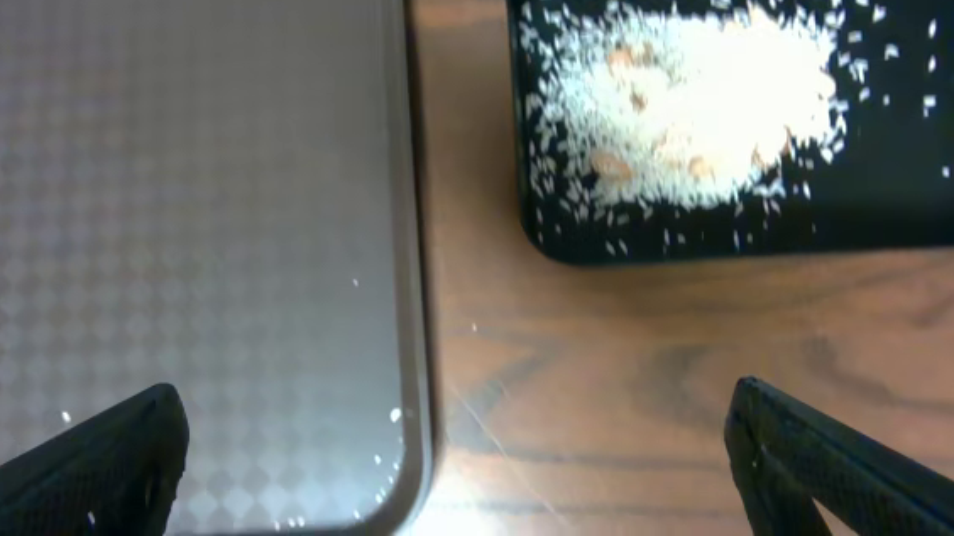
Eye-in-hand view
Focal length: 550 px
Query: depth of the black tray located at <924, 217>
Report lengths in millimetres.
Result: 262 mm
Query: Side of the black tray located at <924, 217> with respect to the end effector: left or right?
Result: Right
